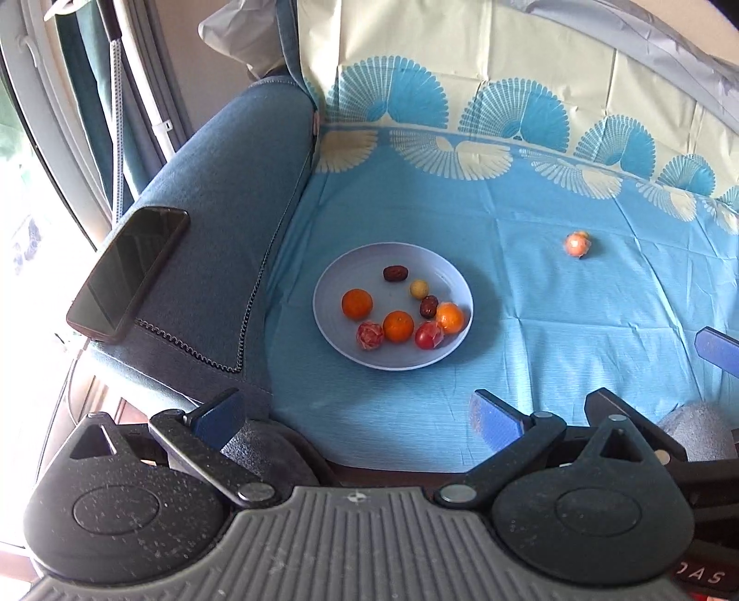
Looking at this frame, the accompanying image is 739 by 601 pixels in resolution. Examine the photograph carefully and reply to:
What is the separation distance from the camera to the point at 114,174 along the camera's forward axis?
0.567 metres

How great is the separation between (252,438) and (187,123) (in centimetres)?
101.7

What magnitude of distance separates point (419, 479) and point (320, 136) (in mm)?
659

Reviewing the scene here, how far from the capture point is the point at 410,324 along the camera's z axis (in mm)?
395

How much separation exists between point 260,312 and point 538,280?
0.394 m

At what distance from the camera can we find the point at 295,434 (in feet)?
1.112

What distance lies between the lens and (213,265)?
0.336 m

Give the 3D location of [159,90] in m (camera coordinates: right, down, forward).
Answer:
(-0.564, -0.612, 0.699)

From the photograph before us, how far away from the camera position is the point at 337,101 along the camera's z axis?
2.057 feet

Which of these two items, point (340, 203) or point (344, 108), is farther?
point (344, 108)

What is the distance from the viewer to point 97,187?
0.791 metres

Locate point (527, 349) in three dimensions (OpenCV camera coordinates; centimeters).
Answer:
(20.9, 5.0, 39.1)

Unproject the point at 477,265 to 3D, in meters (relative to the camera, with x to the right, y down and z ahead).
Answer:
(0.173, -0.065, 0.485)

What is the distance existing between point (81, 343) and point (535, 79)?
0.875m

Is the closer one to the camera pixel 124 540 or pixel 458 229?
pixel 124 540

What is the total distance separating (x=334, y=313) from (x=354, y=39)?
0.562m

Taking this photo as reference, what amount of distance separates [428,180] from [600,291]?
0.365 meters

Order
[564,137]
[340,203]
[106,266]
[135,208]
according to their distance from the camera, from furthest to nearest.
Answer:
[564,137] > [340,203] > [135,208] > [106,266]

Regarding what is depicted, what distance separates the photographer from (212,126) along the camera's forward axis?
18.67 inches

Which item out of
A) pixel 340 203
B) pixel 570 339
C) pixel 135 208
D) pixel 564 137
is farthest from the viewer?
pixel 564 137

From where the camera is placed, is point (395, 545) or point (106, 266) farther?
point (106, 266)

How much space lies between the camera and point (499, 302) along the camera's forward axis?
44.0cm

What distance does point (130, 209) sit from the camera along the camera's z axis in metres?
0.337
